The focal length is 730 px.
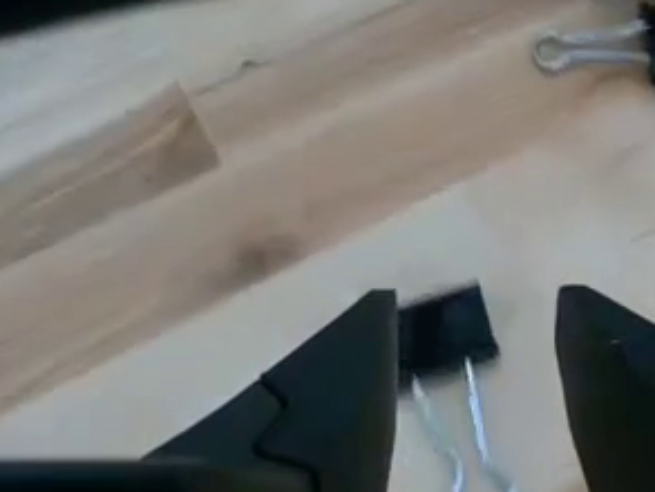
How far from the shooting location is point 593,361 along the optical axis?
87mm

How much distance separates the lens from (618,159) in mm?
214

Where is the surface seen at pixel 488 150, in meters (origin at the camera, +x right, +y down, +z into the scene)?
(0.051, -0.030, 0.222)

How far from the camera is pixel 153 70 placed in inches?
10.21

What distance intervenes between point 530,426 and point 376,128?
105 mm

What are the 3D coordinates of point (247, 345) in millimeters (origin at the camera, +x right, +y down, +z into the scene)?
(-21, 27, 203)

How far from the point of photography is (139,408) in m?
0.20

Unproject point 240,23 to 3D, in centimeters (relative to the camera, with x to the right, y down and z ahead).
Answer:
(-3.1, -8.2, 26.5)

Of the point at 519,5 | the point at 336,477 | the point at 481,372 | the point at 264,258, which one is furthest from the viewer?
the point at 519,5

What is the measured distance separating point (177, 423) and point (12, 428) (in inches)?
1.72

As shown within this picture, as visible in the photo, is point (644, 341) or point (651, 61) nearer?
point (644, 341)

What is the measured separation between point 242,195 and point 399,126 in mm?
54

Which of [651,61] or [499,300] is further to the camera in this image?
[651,61]

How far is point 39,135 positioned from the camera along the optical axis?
251 millimetres

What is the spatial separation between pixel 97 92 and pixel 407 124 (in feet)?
0.36

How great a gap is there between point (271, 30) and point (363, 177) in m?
0.07

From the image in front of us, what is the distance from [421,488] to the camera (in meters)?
0.18

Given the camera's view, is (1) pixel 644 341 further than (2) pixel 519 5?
No

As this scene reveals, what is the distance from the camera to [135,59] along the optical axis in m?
0.26

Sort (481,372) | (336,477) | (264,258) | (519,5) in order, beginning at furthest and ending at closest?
(519,5) → (264,258) → (481,372) → (336,477)

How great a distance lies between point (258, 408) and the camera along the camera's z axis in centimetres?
7.1

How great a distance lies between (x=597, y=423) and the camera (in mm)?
87

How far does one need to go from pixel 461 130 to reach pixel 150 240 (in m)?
0.10
